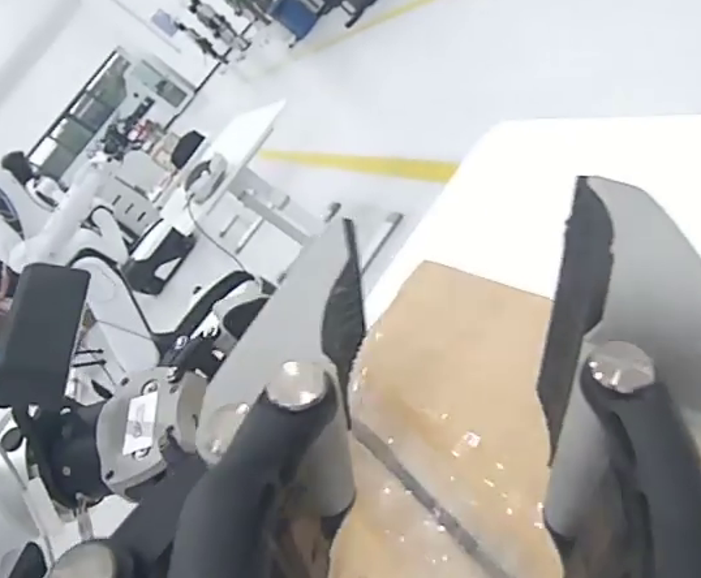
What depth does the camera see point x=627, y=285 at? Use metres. ~0.1 m
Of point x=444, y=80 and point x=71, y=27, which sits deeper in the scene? point x=71, y=27
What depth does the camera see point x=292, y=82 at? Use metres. ~5.6 m
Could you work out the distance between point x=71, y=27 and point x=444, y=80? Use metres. ~5.4 m
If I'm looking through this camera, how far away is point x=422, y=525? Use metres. ~0.3 m
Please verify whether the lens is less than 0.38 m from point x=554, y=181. no
